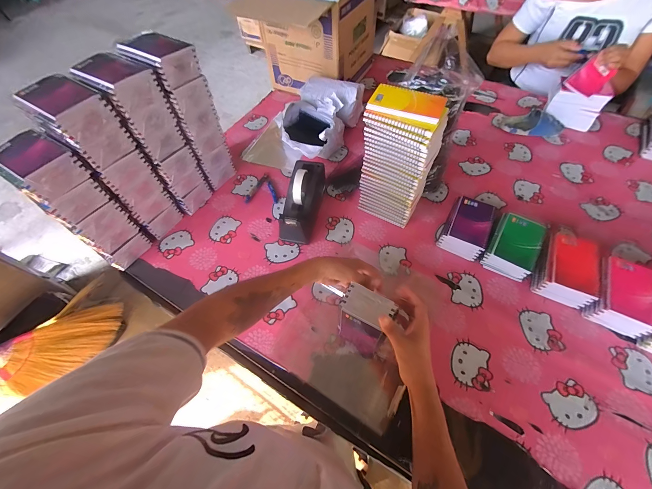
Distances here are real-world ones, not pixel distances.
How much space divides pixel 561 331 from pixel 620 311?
99 millimetres

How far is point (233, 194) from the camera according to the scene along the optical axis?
800 mm

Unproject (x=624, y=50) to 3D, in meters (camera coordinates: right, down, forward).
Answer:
(0.856, -0.556, 0.800)

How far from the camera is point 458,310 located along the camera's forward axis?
598mm

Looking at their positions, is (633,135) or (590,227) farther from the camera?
(633,135)

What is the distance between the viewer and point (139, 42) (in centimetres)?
57.9

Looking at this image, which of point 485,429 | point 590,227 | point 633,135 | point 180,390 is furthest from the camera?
point 633,135

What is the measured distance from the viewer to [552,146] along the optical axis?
2.814 ft

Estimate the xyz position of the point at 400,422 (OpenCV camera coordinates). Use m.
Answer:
(0.132, 0.316, 0.495)

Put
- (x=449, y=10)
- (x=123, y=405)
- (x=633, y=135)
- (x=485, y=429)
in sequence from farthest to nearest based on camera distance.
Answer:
(x=449, y=10) > (x=633, y=135) > (x=485, y=429) > (x=123, y=405)

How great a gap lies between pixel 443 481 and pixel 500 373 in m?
0.269

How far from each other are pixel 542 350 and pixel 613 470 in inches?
7.51

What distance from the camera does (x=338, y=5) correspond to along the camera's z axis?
2.514ft

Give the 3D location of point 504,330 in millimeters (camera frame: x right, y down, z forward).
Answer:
(368, 177, 574)

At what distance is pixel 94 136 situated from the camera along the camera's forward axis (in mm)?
500

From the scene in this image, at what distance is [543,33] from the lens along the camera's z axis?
972mm

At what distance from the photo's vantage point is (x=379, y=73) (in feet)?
3.782

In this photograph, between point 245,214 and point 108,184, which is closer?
point 108,184

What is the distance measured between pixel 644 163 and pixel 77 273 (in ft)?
8.930

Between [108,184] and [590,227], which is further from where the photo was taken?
[590,227]

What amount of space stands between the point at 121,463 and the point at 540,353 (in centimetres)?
66.8

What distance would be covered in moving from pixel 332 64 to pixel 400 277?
714 mm

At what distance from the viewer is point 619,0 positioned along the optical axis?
2.837 feet
